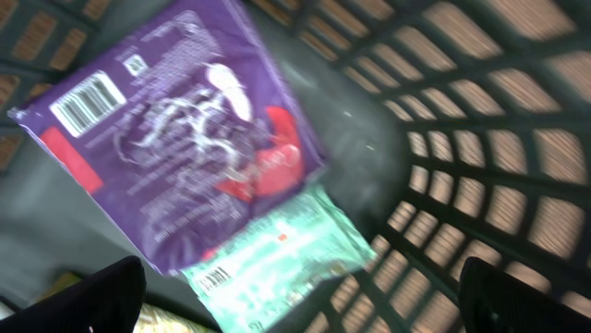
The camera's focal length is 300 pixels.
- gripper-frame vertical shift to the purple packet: 2.4 cm up
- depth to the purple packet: 15.1 cm
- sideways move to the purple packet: 6.2 cm left
